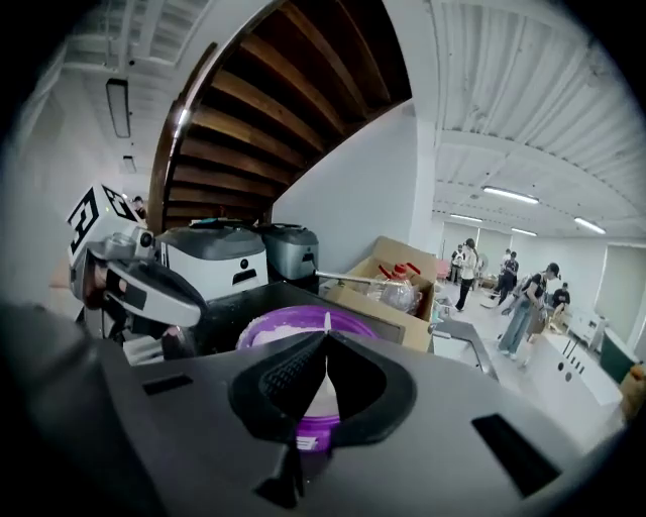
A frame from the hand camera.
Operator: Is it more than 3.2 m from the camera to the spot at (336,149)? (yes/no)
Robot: No
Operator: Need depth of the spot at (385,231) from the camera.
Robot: Roughly 1.36 m
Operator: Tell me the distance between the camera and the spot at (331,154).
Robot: Roughly 1.44 m
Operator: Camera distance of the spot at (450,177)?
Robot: Roughly 2.46 m
